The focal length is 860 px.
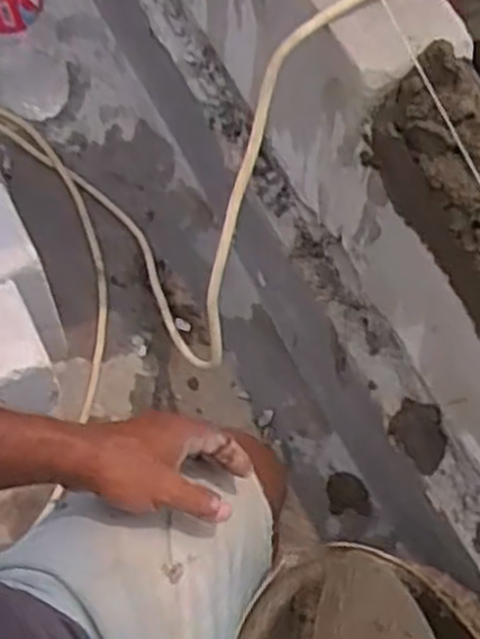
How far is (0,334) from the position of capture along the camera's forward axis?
0.782 meters

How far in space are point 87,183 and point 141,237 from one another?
100 mm

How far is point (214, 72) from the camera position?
0.942 metres

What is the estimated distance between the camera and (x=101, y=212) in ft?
3.499

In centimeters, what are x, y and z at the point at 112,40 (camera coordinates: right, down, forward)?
(-15.8, -34.5, 115.1)

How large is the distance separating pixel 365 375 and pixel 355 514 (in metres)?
0.176

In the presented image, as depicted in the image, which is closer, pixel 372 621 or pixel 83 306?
pixel 372 621

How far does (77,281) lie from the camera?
103.1cm

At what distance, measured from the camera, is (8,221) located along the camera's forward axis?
2.744 feet

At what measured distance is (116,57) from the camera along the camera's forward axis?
3.740 ft

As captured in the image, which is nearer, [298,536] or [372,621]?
[372,621]

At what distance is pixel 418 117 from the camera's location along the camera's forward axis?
618 mm

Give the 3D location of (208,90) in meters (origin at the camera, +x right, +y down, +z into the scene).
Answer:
(-0.031, -0.235, 0.940)

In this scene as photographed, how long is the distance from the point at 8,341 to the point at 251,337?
11.60 inches

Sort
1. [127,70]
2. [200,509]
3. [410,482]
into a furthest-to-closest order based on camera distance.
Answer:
[127,70] → [410,482] → [200,509]

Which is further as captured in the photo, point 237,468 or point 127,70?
point 127,70

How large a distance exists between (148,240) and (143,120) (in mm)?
157

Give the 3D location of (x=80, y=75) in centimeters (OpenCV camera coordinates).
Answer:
(-19.9, -30.2, 115.1)

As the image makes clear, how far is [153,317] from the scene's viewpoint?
3.299ft

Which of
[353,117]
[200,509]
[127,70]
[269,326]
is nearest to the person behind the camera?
[200,509]

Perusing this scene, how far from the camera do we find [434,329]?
2.285ft

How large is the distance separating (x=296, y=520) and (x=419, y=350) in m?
0.266

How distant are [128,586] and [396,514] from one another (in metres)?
0.363
